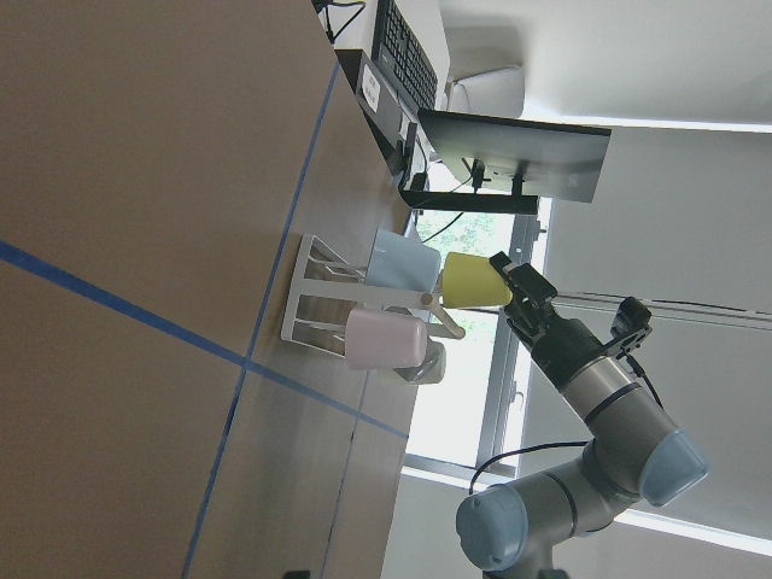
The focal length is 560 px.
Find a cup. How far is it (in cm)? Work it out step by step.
Location: (473, 280)
Endpoints: (477, 256), (477, 306)
Apparent size = 306 - 256 = 50 px
True size ≈ 6.6 cm
Distance from the camera = focal length × true size / apparent size = 560 × 6.6 / 50 = 73.9 cm
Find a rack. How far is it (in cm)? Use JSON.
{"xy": [308, 303], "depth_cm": 71.2}
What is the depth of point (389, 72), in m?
1.139
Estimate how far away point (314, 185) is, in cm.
69.3
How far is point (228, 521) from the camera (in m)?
0.598
